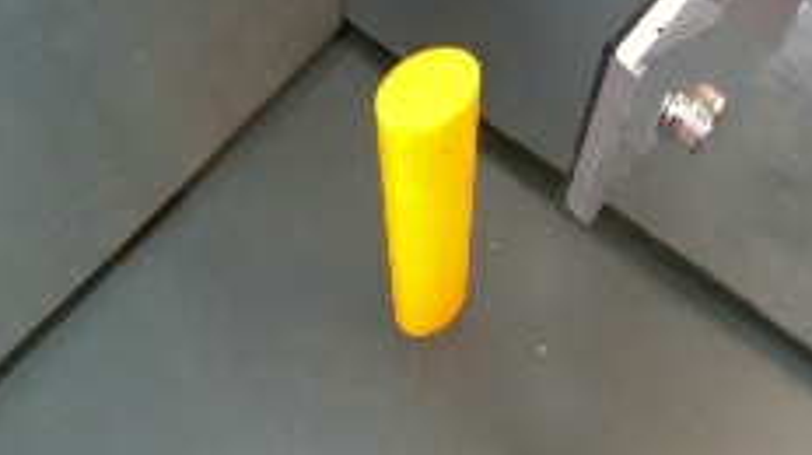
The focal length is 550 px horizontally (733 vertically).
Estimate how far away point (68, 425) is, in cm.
22.0
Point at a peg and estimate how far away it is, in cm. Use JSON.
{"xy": [428, 194], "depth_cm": 17.6}
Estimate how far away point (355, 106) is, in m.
0.304
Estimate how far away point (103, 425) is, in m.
0.220
